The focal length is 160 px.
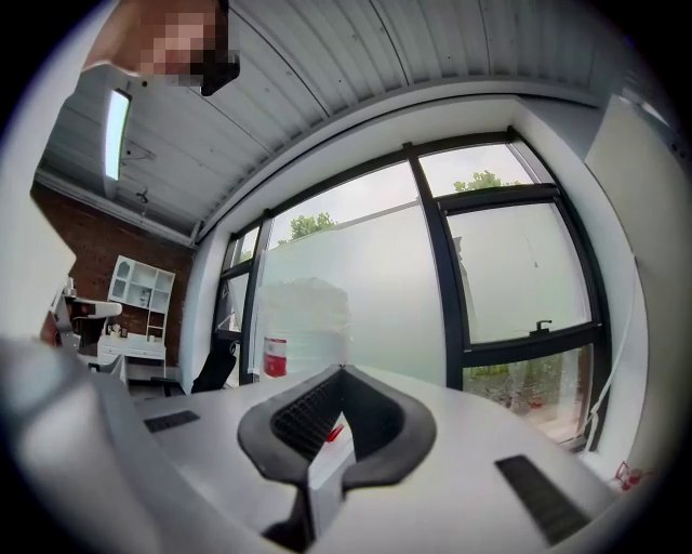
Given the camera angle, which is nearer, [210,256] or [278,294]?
[278,294]

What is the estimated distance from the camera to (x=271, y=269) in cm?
155.6

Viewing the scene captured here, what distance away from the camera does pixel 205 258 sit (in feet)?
6.41

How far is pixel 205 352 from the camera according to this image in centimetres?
167.9

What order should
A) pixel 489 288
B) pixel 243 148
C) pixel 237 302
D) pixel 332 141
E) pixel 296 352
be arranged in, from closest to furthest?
pixel 296 352 → pixel 489 288 → pixel 332 141 → pixel 243 148 → pixel 237 302

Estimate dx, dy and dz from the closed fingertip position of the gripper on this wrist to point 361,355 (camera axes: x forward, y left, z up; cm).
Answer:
(81.6, -10.0, -38.1)

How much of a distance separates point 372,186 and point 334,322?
1.22 meters

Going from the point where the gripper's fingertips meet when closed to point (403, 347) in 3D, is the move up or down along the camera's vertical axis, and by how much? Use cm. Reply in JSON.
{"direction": "down", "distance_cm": 29.9}

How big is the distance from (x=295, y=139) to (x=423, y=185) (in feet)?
4.12

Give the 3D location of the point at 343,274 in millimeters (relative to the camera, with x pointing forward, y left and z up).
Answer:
(1123, 19, 56)

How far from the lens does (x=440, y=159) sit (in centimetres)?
96.8

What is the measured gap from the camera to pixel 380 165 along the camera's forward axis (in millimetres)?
1202

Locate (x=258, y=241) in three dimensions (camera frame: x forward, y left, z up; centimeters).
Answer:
(166.8, 96.9, 45.3)

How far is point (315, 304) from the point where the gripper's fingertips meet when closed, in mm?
295

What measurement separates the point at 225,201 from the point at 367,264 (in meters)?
2.15

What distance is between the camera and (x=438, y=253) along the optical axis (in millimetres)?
782

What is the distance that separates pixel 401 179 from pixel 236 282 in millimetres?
2223

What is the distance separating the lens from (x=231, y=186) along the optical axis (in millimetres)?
1709

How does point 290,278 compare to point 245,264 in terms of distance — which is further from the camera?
point 245,264

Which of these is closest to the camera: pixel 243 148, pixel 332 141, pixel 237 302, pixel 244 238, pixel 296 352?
pixel 296 352

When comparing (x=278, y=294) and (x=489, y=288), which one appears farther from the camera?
(x=489, y=288)

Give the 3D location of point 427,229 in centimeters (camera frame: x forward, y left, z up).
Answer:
(88.7, -48.4, 31.2)

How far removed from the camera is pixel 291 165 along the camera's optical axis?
1303 mm

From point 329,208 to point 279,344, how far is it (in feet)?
4.23

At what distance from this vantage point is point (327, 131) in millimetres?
1060

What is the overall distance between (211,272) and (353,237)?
2113 mm

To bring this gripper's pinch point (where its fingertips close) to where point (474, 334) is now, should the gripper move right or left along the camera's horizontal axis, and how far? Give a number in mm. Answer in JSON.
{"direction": "right", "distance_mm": 612}
